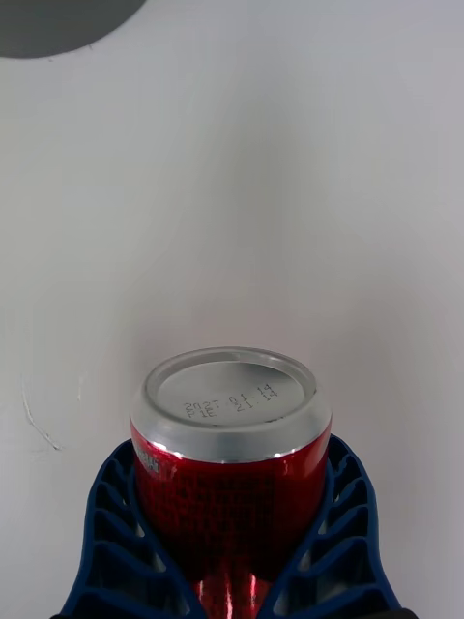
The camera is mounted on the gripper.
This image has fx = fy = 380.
The estimated distance from the surface at (41, 264) to the surface at (398, 553) is 213 millimeters.
From the lens, the surface at (145, 362) is about 177 millimeters away.
The surface at (288, 346) and the surface at (145, 362) are 66 millimeters apart.
Taking depth into account, the surface at (239, 284) and the surface at (326, 65) are 110 millimeters apart.
The camera's distance to the surface at (288, 346) comes out to 174 millimeters.
The surface at (239, 284) sits 175 millimeters from the camera.
